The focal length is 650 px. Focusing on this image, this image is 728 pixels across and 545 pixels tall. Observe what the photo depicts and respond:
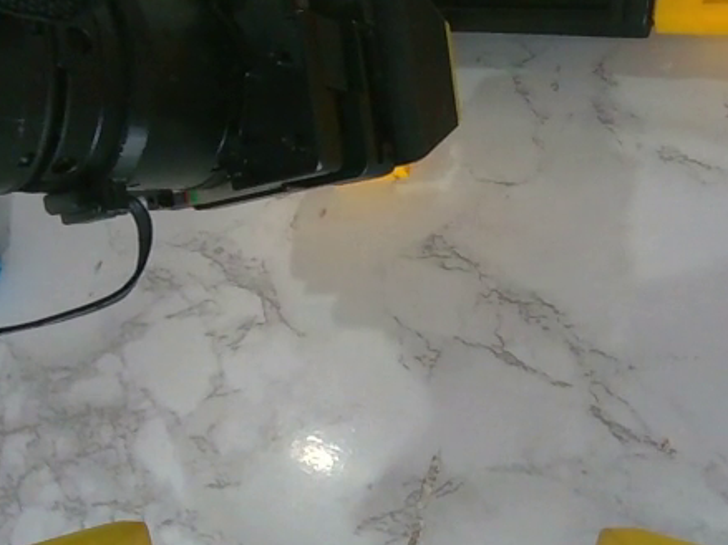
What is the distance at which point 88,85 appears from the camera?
0.146 meters

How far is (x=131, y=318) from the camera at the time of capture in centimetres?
32.7

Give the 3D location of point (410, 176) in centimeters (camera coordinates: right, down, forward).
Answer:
(2.1, -4.3, 29.4)

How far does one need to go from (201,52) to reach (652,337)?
0.558 ft

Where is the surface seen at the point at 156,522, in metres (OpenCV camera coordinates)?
(-0.088, 0.106, 0.270)

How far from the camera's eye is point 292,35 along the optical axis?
0.176 metres

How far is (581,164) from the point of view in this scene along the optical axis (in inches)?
10.33

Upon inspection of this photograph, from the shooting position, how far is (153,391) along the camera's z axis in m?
0.301

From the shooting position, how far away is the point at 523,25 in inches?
10.63

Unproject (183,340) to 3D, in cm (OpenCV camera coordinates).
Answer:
(-8.5, 3.2, 30.7)

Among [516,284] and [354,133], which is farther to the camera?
[516,284]

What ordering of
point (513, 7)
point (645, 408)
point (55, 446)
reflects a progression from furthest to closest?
point (55, 446), point (513, 7), point (645, 408)

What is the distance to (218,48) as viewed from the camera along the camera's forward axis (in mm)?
180

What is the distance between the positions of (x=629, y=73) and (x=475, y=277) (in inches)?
4.21

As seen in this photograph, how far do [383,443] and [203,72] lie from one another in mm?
146

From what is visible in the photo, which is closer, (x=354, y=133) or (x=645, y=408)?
(x=354, y=133)

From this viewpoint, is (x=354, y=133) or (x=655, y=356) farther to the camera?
(x=655, y=356)

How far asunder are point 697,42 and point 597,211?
8.3 centimetres

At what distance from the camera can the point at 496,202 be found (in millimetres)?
271

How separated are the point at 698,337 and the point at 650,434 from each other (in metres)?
0.037

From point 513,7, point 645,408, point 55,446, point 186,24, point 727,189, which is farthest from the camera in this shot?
point 55,446

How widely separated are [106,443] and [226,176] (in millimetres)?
169

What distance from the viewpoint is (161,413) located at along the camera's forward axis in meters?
0.294
